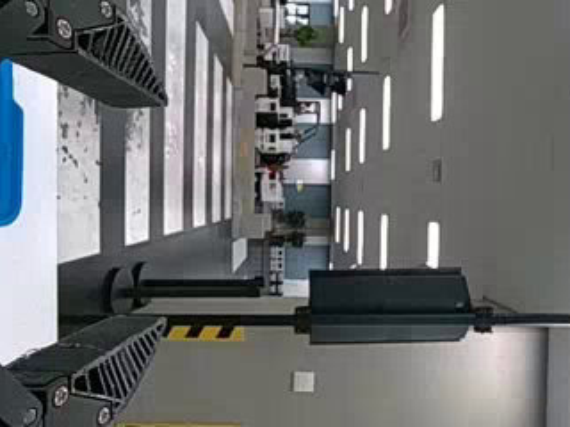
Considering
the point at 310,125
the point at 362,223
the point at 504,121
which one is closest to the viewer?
the point at 504,121

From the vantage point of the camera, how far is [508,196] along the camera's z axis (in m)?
2.803

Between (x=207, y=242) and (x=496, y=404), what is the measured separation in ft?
11.550

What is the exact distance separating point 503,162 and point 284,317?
7.474ft

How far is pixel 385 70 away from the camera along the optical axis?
6.852 meters

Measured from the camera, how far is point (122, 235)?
2478 millimetres

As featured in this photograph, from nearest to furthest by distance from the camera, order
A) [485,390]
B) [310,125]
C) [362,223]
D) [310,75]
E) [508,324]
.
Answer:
[508,324] → [485,390] → [310,75] → [362,223] → [310,125]

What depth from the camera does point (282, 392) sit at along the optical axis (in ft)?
7.727

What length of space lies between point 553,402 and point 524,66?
223.5 centimetres

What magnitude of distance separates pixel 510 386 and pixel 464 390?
297 mm

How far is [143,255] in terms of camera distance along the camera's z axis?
2830 millimetres

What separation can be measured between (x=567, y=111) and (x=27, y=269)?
8.800 feet

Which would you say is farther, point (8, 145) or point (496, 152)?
point (496, 152)

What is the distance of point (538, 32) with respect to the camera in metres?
2.457

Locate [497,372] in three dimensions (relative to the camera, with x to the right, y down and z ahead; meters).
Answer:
(1.332, 1.000, 2.332)

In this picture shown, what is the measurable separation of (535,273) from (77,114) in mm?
2874

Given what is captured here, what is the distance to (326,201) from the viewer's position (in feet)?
39.372

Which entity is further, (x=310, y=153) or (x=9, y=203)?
(x=310, y=153)

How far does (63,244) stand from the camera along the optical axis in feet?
6.111

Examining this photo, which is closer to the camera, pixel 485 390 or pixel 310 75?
pixel 485 390

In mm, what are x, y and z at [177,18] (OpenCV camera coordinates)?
(-947, -1725, 3426)

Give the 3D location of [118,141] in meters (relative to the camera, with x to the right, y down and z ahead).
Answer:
(-1.012, -0.441, 2.395)

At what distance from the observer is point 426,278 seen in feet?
5.560
